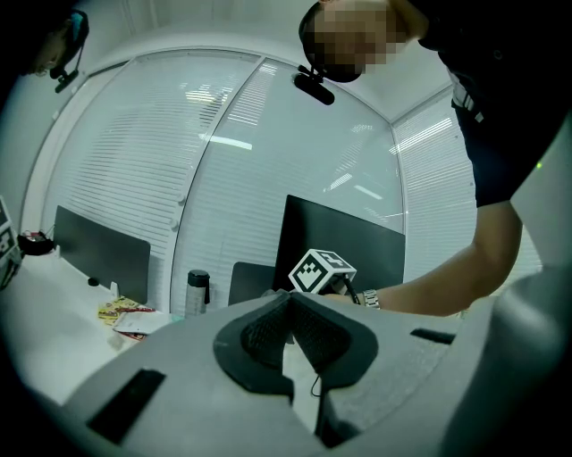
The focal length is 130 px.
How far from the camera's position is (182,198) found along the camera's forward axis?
16.21 inches

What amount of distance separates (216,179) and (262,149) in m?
0.24

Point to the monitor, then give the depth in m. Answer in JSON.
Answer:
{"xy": [344, 246], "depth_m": 0.390}

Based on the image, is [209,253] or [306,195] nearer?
[209,253]

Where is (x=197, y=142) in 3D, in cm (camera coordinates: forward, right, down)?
(44.7, -36.8, -35.0)

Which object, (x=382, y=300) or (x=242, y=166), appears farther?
(x=242, y=166)

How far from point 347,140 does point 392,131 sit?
31.60 inches

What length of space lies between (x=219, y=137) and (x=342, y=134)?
0.70m

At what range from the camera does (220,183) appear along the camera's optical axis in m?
0.48

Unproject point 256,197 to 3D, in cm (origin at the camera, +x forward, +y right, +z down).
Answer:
(52.0, -11.7, -11.3)

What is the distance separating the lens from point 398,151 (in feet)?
2.97

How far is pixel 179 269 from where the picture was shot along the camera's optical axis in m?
0.40

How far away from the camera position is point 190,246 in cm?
42.3

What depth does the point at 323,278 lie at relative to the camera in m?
0.18

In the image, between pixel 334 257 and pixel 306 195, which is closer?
pixel 334 257

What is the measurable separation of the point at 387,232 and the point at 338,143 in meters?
0.56

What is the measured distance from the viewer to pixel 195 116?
448 mm

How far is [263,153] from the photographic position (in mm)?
542
